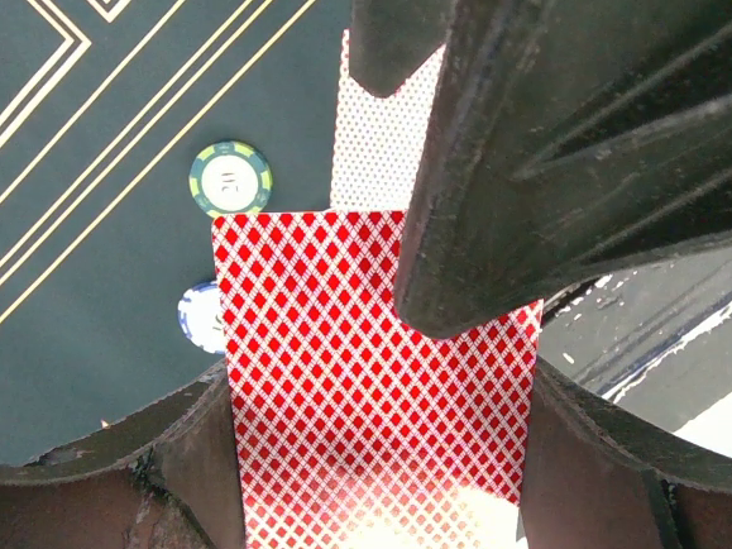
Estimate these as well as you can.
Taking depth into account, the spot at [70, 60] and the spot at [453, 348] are twenty-five centimetres apart.
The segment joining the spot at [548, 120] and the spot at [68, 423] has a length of thirty-five centimetres.
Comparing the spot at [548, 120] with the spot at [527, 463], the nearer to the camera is the spot at [548, 120].
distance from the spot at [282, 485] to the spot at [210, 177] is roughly twenty centimetres
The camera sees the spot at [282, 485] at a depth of twelve centimetres.
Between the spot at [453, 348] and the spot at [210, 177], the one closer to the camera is the spot at [453, 348].
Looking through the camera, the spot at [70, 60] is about twenty-seven centimetres away.
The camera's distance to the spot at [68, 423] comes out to thirty-three centimetres.
